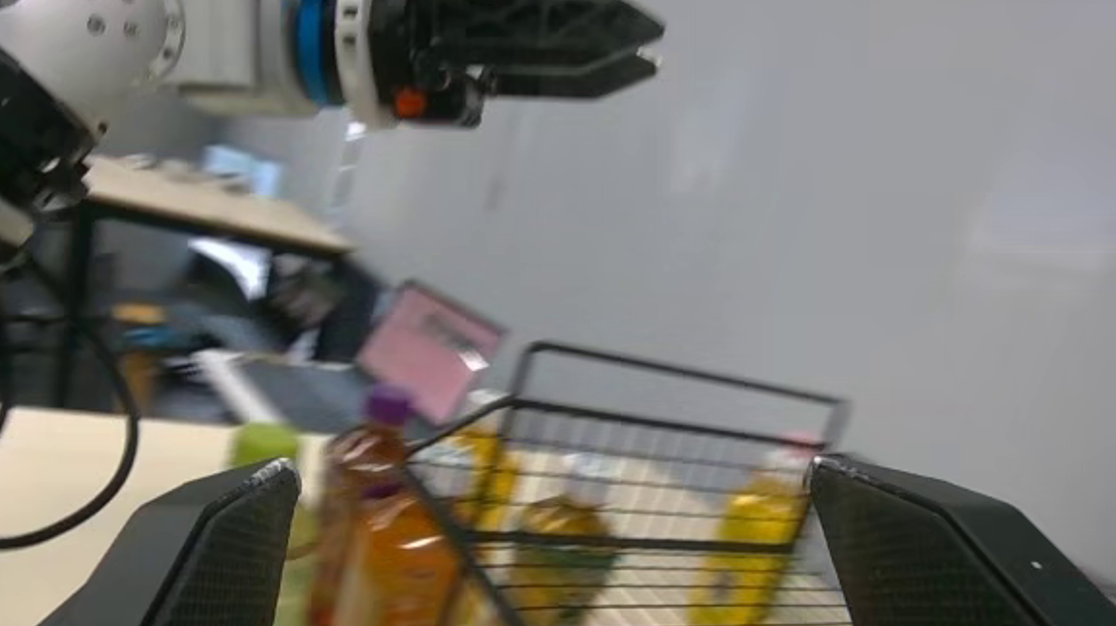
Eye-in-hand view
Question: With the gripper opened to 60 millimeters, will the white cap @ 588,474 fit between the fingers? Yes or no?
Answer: Yes

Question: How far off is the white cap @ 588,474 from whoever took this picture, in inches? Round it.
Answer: About 16 inches

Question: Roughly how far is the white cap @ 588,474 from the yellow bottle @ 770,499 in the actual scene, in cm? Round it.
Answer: About 20 centimeters

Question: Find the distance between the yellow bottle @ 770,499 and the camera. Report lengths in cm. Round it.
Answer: About 54 centimeters

